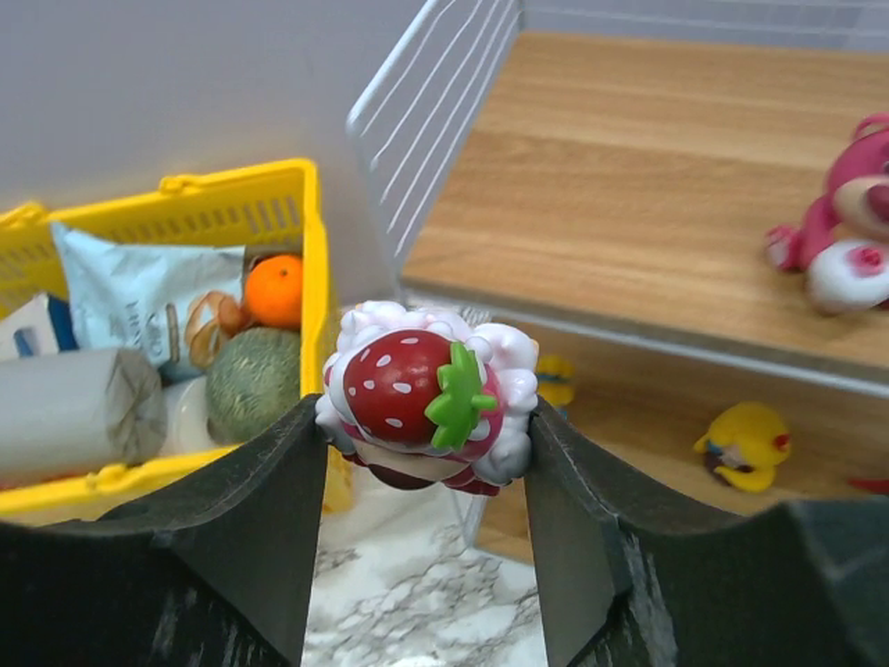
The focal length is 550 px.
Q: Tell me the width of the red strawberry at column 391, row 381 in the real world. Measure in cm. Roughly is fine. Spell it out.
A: Two centimetres.
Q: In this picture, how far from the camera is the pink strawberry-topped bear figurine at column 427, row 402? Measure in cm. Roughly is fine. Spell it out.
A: Twelve centimetres.
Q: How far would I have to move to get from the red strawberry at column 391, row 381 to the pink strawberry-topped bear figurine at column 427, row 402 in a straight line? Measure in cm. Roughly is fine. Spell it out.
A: One centimetre.
